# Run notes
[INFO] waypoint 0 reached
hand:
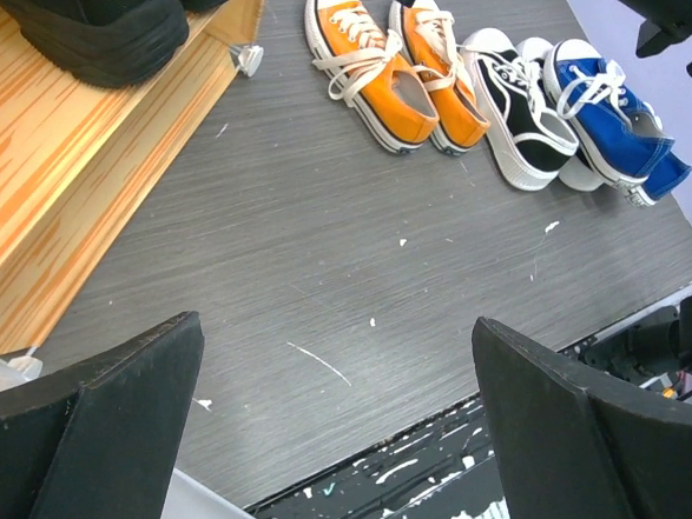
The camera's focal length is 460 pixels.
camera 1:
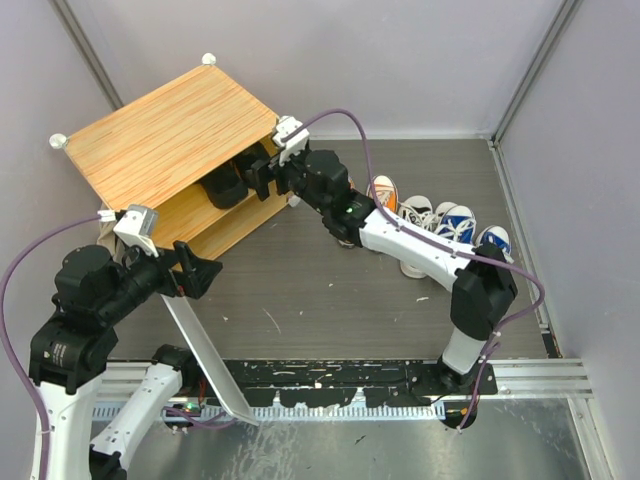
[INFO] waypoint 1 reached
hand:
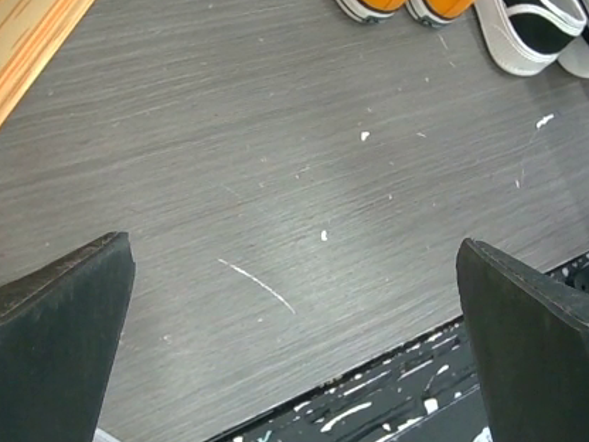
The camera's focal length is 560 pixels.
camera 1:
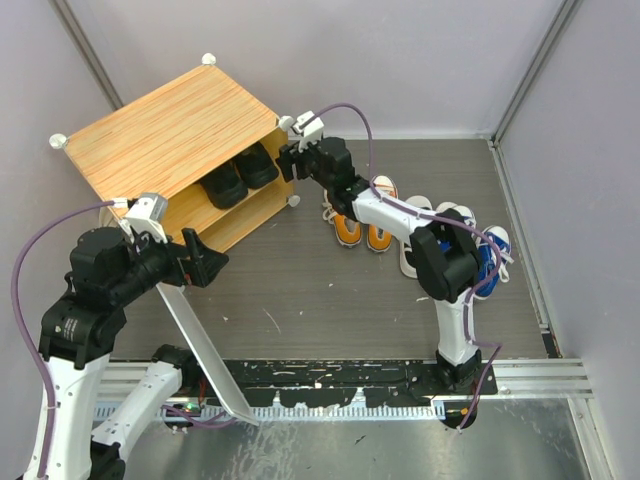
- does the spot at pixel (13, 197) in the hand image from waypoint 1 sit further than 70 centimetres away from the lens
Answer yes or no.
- no
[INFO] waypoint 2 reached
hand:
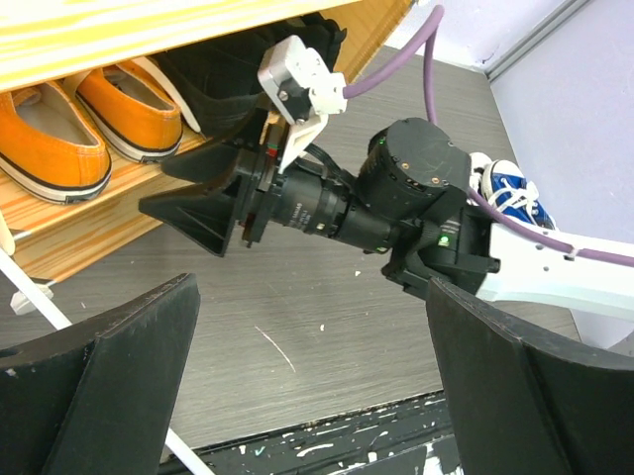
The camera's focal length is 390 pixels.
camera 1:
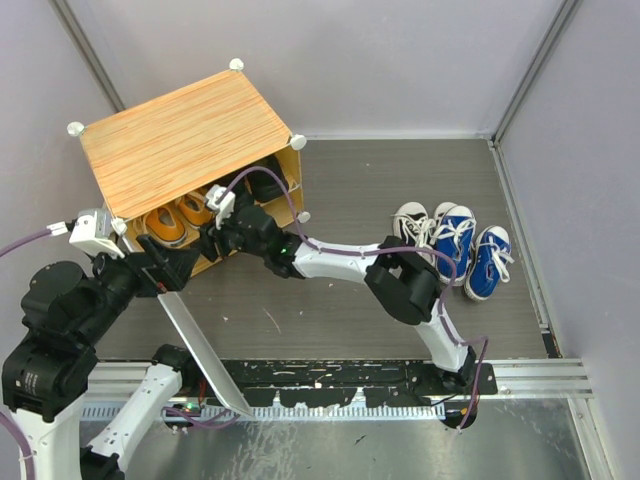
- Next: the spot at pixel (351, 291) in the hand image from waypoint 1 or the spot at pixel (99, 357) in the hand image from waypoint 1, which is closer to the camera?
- the spot at pixel (99, 357) in the hand image from waypoint 1
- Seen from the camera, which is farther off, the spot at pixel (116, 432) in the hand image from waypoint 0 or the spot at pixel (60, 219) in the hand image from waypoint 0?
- the spot at pixel (60, 219) in the hand image from waypoint 0
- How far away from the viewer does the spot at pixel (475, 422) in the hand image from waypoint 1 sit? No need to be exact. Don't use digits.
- fifty-two centimetres
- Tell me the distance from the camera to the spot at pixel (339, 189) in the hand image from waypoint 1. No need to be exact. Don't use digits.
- fifty-one centimetres
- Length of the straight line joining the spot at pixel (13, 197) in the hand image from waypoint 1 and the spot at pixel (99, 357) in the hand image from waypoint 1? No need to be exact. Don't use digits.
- thirty-three centimetres
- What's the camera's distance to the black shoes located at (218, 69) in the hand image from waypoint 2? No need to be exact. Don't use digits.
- thirty-four centimetres
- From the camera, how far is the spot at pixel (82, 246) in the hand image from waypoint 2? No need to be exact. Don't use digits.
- forty-three centimetres
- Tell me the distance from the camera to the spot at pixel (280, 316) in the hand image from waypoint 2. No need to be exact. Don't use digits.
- fifty-two centimetres
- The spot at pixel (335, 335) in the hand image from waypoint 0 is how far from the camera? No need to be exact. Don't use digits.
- forty-eight centimetres
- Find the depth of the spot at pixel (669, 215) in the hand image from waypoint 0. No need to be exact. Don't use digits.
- seventy-three centimetres
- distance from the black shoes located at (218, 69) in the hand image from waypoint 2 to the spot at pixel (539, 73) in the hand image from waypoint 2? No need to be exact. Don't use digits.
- eighty-nine centimetres
